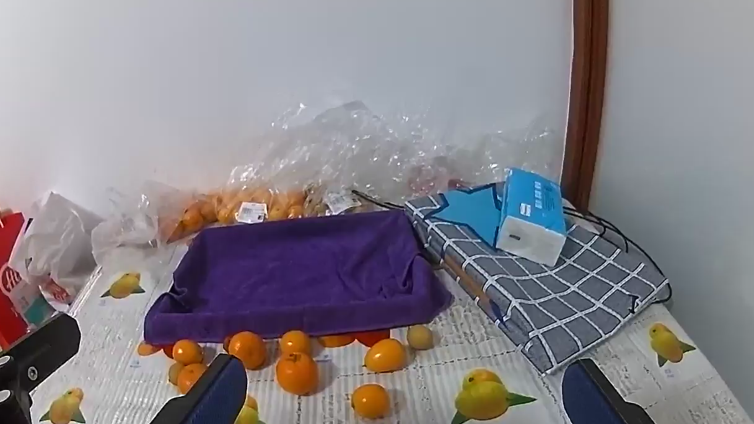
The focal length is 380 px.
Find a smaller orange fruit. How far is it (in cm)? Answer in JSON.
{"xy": [370, 401], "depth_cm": 31.8}
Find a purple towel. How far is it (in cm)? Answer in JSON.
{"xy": [339, 272], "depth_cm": 50.0}
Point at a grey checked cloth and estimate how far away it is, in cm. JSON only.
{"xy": [556, 311], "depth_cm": 40.1}
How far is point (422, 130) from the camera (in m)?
0.681
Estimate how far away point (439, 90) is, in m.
0.661
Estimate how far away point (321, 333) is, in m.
0.413
